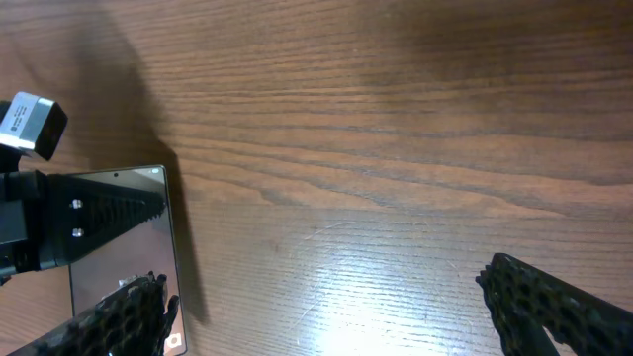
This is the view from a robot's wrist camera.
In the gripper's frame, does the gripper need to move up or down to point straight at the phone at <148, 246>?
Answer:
Down
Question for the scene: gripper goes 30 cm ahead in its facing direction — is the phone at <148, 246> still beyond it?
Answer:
No
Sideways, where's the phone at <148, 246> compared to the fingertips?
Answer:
147 mm to the left
